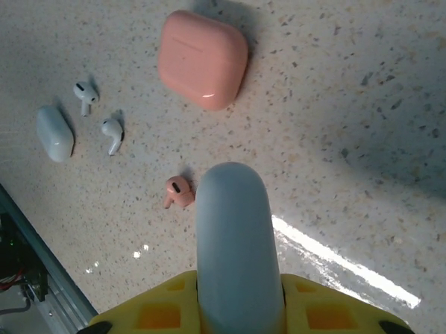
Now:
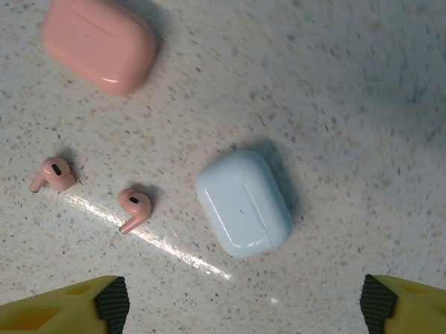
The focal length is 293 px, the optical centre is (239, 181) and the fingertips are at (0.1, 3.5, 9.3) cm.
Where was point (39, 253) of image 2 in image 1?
[174, 263]
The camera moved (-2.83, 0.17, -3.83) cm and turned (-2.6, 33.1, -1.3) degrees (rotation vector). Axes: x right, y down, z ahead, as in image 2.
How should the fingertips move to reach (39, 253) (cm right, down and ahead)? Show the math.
Match in image 1: (174, 263)
Lens distortion: small
Without the rotation = (174, 263) rotated by (2.6, -33.1, 1.3) degrees = (-60, 273)
Parallax in x = -60 − 39 = -99 px
Pixels from centre = -60 − 239 = -299 px
Depth = (focal length × move right − pixels from centre × move ahead) ÷ parallax = (293 × (-2.83) − (-299) × (-3.83)) ÷ (-99) = (-829.19 − 1145.17) ÷ (-99) = -1974.36 ÷ (-99) = 19.9 cm
Right of the camera ≈ -13.8 cm
Down from the camera ≈ 5.0 cm
From the fingertips = (right, down, depth) − fingertips = (-13.8, 5.0, 19.9) − (0.1, 3.5, 9.3) = (-13.9, 1.5, 10.6) cm
Between the fingers? no
